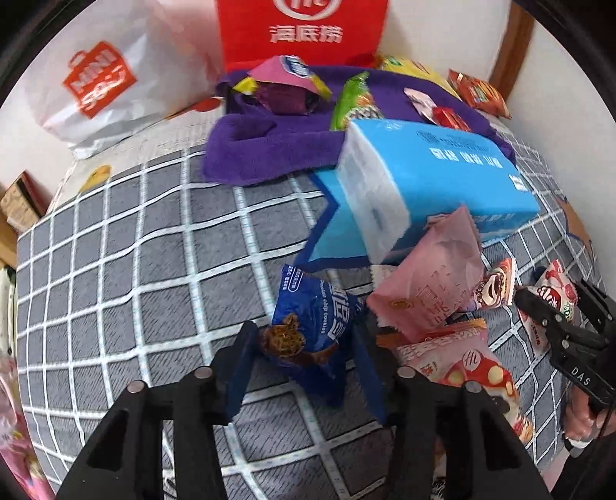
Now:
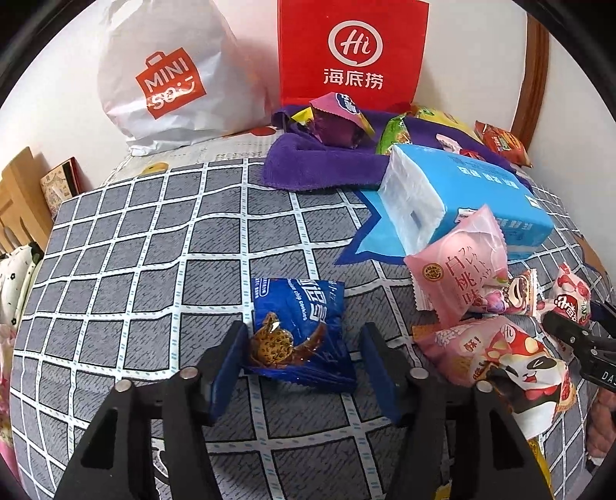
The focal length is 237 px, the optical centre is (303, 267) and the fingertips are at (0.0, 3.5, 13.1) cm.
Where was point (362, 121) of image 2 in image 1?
[315, 84]
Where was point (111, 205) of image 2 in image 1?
[61, 233]
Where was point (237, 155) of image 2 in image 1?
[179, 143]
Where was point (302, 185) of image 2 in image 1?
[246, 180]
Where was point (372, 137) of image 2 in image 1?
[329, 100]
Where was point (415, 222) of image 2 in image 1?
[377, 222]
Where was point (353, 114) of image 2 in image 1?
[304, 78]
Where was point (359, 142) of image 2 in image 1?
[313, 107]
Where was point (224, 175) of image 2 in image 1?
[164, 176]
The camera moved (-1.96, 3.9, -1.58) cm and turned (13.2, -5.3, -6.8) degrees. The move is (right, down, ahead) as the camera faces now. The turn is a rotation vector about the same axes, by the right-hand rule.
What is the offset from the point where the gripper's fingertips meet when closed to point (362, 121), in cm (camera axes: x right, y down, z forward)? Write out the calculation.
Match in image 1: (315, 84)
Lens distortion: too large to triangulate
Depth by eye ≈ 23.0 cm
Right of the camera ≈ 6.7 cm
Down from the camera ≈ -16.8 cm
Offset = (right, down, depth) - fingertips = (6.7, -16.8, 23.0) - (0.0, 3.5, 13.1) = (6.7, -20.3, 9.9) cm
Would closing now pinch that exact spot? no
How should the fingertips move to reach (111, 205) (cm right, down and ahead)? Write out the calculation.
Match in image 1: (61, 233)
Lens distortion: too large to triangulate
Depth by eye ≈ 18.2 cm
Right of the camera ≈ -20.3 cm
Down from the camera ≈ -6.5 cm
Offset = (right, down, depth) - fingertips = (-20.3, -6.5, 18.2) - (0.0, 3.5, 13.1) = (-20.3, -10.0, 5.1) cm
Would closing now pinch that exact spot? no
